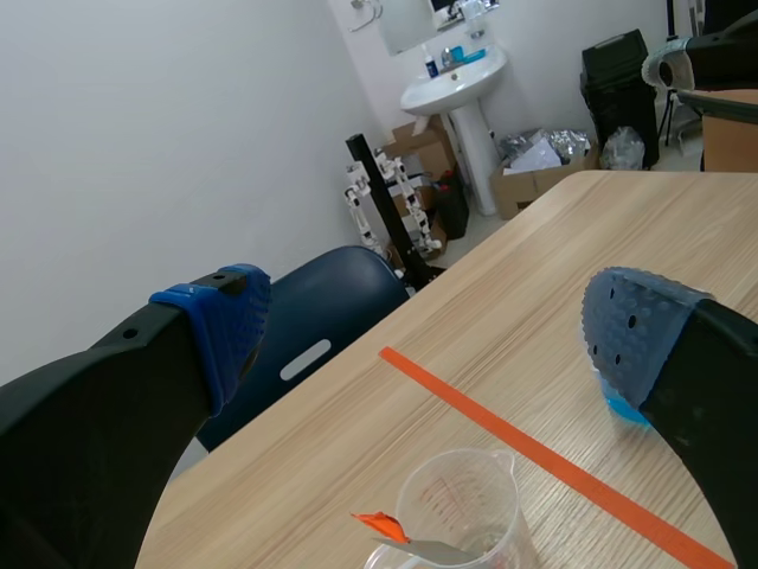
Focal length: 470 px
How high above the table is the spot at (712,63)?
Its height is 30.5 centimeters.
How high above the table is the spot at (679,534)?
It's 0.0 centimeters up.
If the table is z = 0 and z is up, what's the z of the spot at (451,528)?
It's 1.8 centimeters up.
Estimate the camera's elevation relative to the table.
It's 38.6 centimeters up.
